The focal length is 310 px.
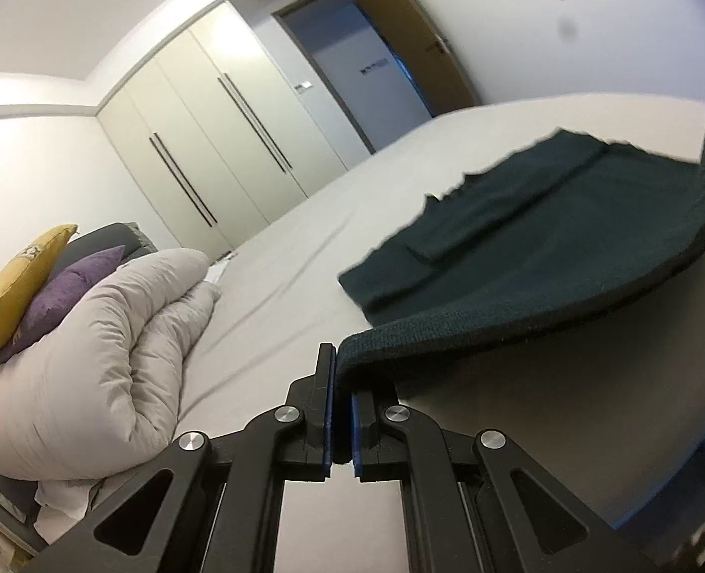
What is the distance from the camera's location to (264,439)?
0.068m

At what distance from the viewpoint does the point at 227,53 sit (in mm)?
2024

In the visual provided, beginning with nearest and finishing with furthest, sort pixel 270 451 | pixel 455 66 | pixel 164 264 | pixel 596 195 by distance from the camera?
pixel 270 451, pixel 596 195, pixel 164 264, pixel 455 66

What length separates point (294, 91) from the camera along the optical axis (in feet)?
7.541

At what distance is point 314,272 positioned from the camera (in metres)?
0.732

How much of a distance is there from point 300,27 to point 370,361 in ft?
12.875

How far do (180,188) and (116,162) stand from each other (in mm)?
773

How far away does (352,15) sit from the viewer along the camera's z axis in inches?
102.67

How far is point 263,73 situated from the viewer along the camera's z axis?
2169mm

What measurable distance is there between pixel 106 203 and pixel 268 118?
1554mm

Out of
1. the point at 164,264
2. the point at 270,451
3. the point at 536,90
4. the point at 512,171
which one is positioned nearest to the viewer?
the point at 270,451

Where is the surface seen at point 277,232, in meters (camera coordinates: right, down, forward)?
(-0.372, -0.270, 1.510)

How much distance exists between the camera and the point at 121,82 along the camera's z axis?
188.8cm

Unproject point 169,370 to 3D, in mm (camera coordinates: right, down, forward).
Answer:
(-395, 185, 574)

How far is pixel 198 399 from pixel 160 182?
260.8cm

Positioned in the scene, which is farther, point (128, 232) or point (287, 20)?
point (287, 20)

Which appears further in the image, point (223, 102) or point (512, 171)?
point (223, 102)

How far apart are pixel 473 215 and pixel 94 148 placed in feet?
10.170

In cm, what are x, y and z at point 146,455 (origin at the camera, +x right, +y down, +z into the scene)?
(-37.3, 31.2, 41.2)

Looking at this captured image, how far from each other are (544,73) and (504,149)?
146.8cm

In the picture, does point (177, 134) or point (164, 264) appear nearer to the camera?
point (164, 264)

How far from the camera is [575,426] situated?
0.549 ft

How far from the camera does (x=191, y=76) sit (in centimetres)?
204.4
